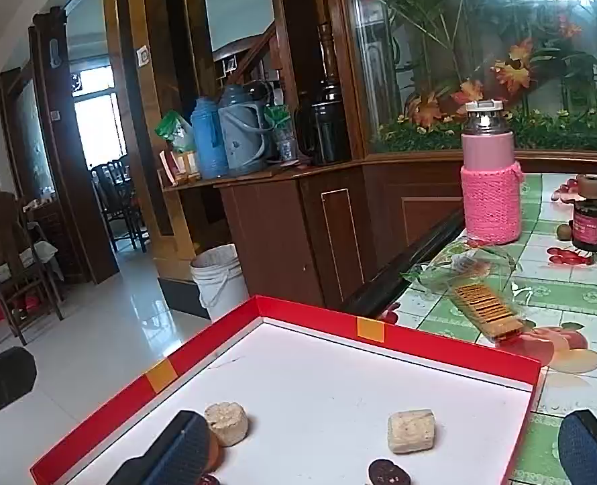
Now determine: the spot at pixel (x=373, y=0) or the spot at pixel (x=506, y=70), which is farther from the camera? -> The spot at pixel (x=373, y=0), it's more distant.
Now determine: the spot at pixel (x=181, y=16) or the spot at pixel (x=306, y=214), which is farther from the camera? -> The spot at pixel (x=181, y=16), it's more distant.
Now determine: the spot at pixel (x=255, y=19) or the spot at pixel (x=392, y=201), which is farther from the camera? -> The spot at pixel (x=255, y=19), it's more distant.
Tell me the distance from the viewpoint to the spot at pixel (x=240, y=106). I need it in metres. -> 1.54 metres, roughly.
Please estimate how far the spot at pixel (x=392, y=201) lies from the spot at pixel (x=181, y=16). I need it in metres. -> 1.55 metres or so.
